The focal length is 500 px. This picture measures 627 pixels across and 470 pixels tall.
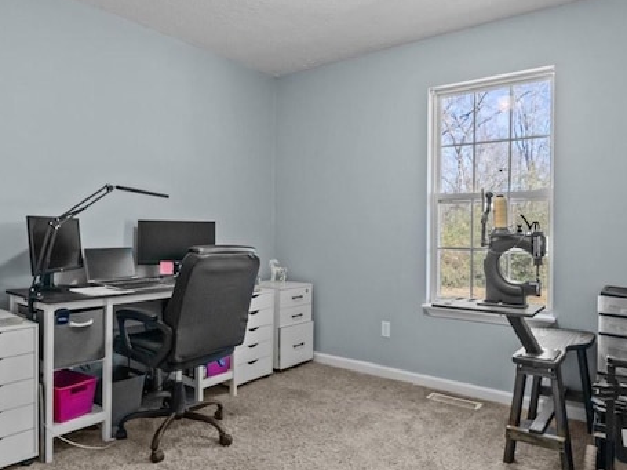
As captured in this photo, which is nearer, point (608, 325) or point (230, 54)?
point (608, 325)

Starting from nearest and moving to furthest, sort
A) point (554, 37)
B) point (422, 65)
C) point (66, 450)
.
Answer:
point (66, 450)
point (554, 37)
point (422, 65)

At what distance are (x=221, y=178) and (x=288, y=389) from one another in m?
1.75

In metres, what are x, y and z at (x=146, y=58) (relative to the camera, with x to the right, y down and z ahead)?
(-1.17, -1.24, 3.53)

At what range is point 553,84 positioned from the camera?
10.3 feet

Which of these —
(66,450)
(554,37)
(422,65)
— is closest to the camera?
(66,450)

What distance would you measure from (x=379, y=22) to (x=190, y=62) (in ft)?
4.77

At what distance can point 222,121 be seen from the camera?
4072 mm

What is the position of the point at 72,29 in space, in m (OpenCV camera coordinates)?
(-1.50, -1.27, 3.11)

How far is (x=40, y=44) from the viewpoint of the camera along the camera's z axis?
297cm

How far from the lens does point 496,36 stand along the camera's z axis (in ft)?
11.0

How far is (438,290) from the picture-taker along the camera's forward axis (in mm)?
3684

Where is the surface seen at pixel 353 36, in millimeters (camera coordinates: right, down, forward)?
(291, -1443, 3644)

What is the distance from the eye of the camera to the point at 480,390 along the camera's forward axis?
338 centimetres

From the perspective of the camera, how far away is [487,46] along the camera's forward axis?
11.1 feet

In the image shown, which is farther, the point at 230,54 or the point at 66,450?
the point at 230,54

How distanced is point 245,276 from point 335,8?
1814 mm

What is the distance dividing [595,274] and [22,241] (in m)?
3.40

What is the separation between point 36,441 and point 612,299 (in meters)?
2.98

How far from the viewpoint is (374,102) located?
394 centimetres

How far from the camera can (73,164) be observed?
313 cm

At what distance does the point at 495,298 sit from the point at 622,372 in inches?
32.2
